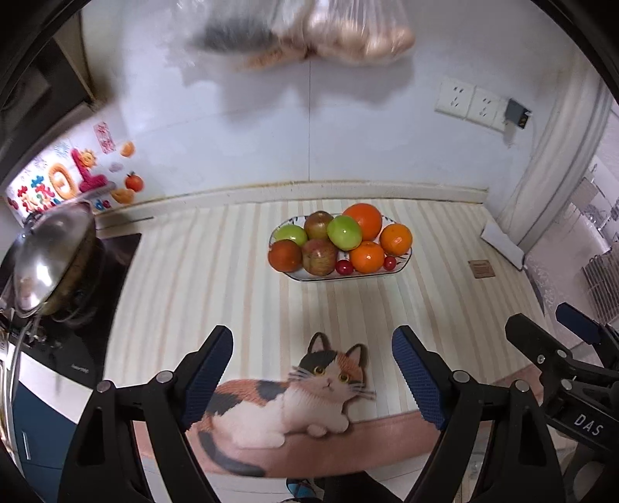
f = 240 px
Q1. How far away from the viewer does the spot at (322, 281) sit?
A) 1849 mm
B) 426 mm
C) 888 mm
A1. B

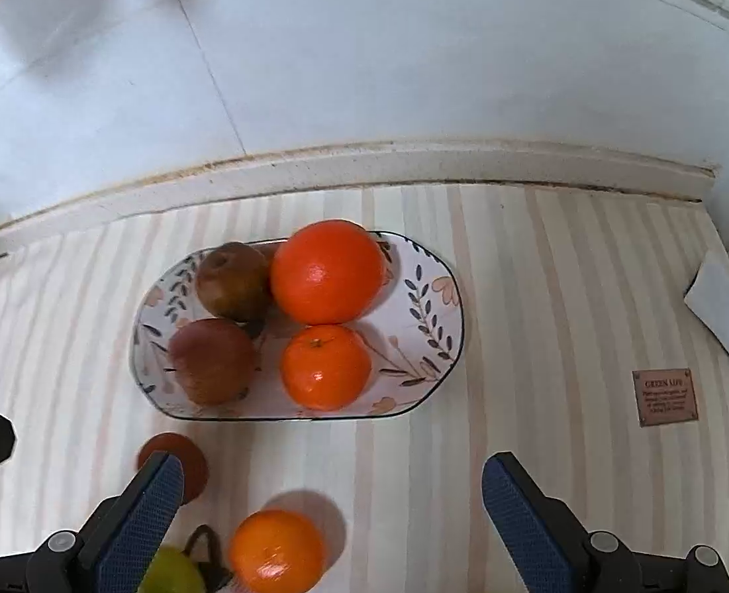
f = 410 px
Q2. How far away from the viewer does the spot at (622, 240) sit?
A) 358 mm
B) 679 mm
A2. A

